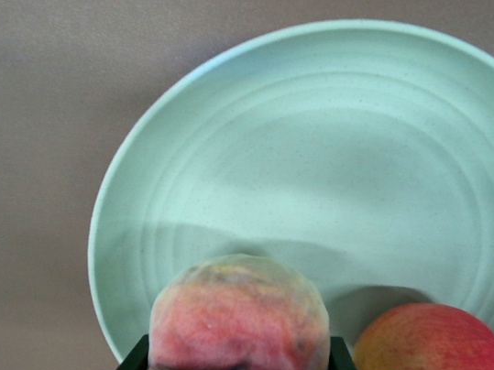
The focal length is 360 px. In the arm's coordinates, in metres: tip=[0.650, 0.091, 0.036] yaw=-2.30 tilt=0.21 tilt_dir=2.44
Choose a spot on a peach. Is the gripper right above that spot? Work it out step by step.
Peach: at (239, 315)
Where the gripper would land: (248, 308)
Gap right in the picture ≈ 0.001 m
Gap up in the picture ≈ 0.040 m
Picture right, in the arm's axes = (cos(yaw), sin(yaw)) = (cos(-2.30), sin(-2.30)) = (-0.666, -0.746)
Picture up, in the arm's axes = (-sin(yaw), cos(yaw)) = (0.746, -0.666)
Move = gap right × picture right + gap up × picture up = 0.001 × (-0.666, -0.746) + 0.040 × (0.746, -0.666) = (0.029, -0.027) m
New position = tip + move = (0.650, 0.091) + (0.029, -0.027) = (0.679, 0.064) m
Distance to move = √(0.029² + (-0.027)²) = 0.040 m
Lined up (within 0.02 m)? 0.040 ≥ 0.02, so no
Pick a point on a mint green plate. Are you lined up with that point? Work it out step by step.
Mint green plate: at (373, 155)
Where the gripper would land: (248, 308)
Gap right in the picture ≈ 0.061 m
Gap up in the picture ≈ 0.084 m
Picture right, in the arm's axes = (cos(yaw), sin(yaw)) = (cos(-2.30), sin(-2.30)) = (-0.666, -0.746)
Picture up, in the arm's axes = (-sin(yaw), cos(yaw)) = (0.746, -0.666)
Move = gap right × picture right + gap up × picture up = 0.061 × (-0.666, -0.746) + 0.084 × (0.746, -0.666) = (0.022, -0.101) m
New position = tip + move = (0.650, 0.091) + (0.022, -0.101) = (0.672, -0.010) m
Distance to move = √(0.022² + (-0.101)²) = 0.103 m
Lined up (within 0.02 m)? 0.103 ≥ 0.02, so no
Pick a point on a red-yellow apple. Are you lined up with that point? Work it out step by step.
Red-yellow apple: at (433, 348)
Where the gripper would land: (248, 308)
Gap right in the picture ≈ 0.084 m
Gap up in the picture ≈ 0.004 m
Picture right, in the arm's axes = (cos(yaw), sin(yaw)) = (cos(-2.30), sin(-2.30)) = (-0.666, -0.746)
Picture up, in the arm's axes = (-sin(yaw), cos(yaw)) = (0.746, -0.666)
Move = gap right × picture right + gap up × picture up = 0.084 × (-0.666, -0.746) + 0.004 × (0.746, -0.666) = (-0.053, -0.065) m
New position = tip + move = (0.650, 0.091) + (-0.053, -0.065) = (0.597, 0.026) m
Distance to move = √((-0.053)² + (-0.065)²) = 0.084 m
Lined up (within 0.02 m)? 0.084 ≥ 0.02, so no
